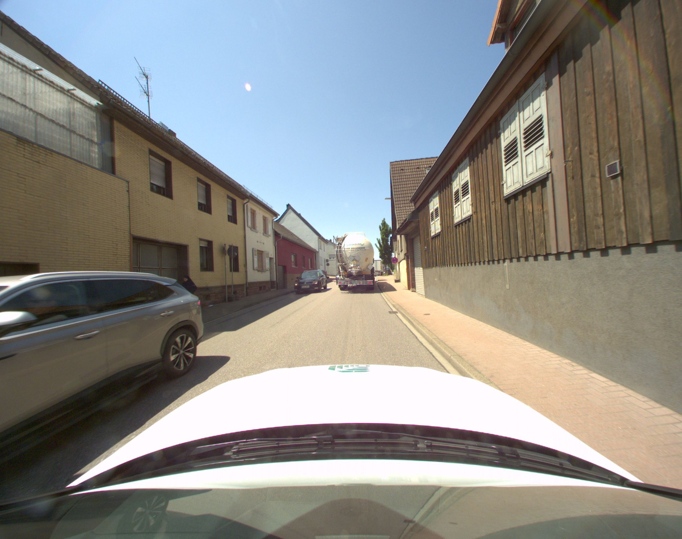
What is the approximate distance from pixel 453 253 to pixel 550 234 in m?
3.86

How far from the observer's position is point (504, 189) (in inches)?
182

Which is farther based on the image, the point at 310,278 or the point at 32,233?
the point at 310,278

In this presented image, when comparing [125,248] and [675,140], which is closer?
[675,140]

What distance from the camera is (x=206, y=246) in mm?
12291

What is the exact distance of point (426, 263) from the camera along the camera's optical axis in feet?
34.7

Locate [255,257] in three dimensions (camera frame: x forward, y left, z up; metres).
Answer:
(17.39, 6.12, 0.69)

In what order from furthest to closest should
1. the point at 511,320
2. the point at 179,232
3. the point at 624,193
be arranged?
the point at 179,232, the point at 511,320, the point at 624,193

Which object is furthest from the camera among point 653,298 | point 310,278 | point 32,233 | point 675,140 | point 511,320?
point 310,278

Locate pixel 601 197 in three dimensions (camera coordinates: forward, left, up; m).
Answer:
(2.80, -2.80, 0.76)

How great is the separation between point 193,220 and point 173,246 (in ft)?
4.82

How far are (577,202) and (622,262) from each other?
85cm

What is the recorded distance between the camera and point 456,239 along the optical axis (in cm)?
710

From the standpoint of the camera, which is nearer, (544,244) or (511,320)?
(544,244)

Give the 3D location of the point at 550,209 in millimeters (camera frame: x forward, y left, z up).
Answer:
(3495, -2805, 787)

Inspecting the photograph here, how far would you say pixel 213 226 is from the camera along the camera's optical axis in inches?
493

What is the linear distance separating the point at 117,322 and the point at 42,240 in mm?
4856

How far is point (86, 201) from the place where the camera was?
646 centimetres

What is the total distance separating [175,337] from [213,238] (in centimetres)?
989

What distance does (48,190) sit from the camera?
5657 millimetres

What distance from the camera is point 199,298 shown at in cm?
453

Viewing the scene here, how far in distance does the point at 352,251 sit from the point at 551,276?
12.5 m

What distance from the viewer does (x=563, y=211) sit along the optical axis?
3281 mm
